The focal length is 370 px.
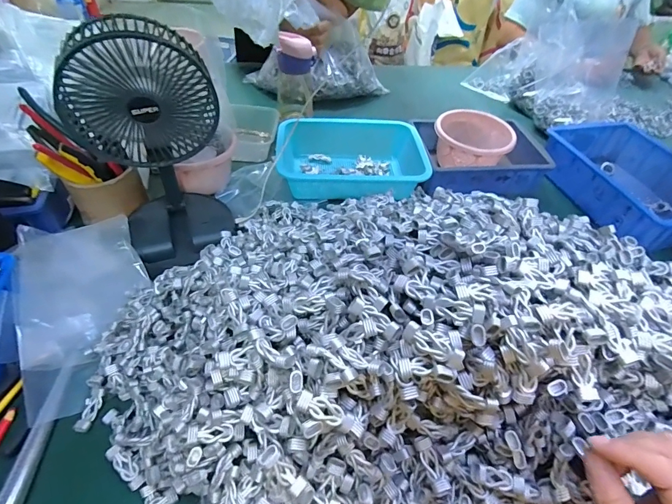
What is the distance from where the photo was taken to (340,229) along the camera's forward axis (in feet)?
1.328

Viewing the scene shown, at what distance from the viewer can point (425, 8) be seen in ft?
7.413

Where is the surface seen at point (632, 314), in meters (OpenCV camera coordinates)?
(0.236, 0.050, 0.292)

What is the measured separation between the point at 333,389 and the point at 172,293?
0.260 m

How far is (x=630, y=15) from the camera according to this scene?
43.55 inches

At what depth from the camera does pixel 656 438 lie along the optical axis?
230 millimetres

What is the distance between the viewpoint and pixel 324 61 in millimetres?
858

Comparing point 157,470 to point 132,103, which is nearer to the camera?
point 157,470

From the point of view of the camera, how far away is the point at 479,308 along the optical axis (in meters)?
0.273

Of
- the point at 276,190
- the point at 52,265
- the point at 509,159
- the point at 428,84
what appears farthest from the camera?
the point at 428,84

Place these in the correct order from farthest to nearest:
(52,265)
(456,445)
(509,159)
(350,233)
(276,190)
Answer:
(509,159), (276,190), (52,265), (350,233), (456,445)

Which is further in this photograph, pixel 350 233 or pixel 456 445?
pixel 350 233

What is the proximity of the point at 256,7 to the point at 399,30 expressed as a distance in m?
2.307

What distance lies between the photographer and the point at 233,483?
0.976 feet

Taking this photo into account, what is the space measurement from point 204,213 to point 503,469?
49.6 centimetres

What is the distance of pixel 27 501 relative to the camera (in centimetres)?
33.6

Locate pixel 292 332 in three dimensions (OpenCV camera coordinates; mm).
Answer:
(-37, 69, 318)

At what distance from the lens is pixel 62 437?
1.227ft

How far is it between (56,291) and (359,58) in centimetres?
78.2

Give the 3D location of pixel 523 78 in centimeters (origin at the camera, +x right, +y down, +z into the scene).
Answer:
(46.7, -43.2, 91.2)

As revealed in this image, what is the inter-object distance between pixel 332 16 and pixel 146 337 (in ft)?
2.637

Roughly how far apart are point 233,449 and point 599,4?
1458mm
